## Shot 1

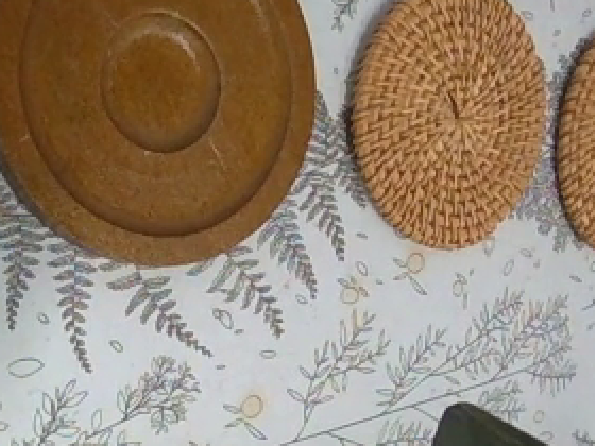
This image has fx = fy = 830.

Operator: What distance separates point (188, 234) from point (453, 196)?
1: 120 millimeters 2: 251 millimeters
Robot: 1
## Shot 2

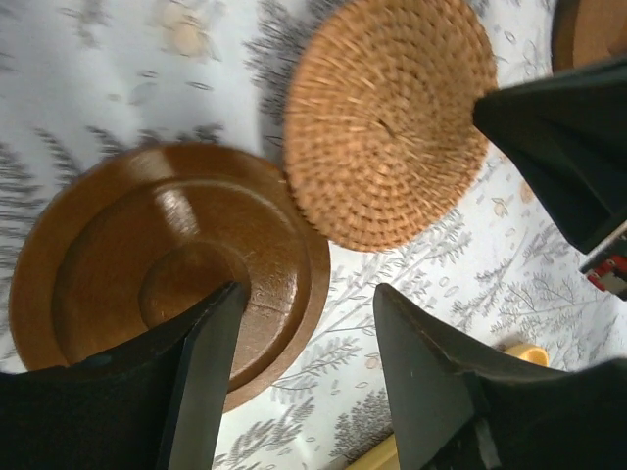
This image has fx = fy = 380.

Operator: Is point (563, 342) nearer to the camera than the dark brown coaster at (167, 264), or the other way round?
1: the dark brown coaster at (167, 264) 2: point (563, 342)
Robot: 1
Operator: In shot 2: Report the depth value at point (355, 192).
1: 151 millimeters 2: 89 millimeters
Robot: 1
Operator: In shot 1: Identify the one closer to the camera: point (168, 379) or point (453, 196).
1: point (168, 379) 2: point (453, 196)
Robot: 1
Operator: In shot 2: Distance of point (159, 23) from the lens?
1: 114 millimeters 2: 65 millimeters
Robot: 1
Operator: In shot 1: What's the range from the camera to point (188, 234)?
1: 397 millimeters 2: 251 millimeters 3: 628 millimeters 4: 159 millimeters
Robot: 2
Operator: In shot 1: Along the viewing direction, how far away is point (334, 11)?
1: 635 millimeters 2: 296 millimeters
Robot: 2
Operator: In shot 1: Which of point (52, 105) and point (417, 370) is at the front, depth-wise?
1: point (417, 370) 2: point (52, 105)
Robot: 2
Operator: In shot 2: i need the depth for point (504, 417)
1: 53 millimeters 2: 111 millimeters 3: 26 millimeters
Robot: 1
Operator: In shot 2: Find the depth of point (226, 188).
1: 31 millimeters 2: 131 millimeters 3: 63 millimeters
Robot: 2
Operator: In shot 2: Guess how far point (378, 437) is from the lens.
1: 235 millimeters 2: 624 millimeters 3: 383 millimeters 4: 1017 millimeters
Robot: 1
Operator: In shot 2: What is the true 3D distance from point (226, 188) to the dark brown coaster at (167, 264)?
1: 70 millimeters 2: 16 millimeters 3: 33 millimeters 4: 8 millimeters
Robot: 3
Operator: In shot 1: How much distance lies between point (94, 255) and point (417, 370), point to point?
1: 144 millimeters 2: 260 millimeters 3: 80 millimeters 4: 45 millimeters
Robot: 1
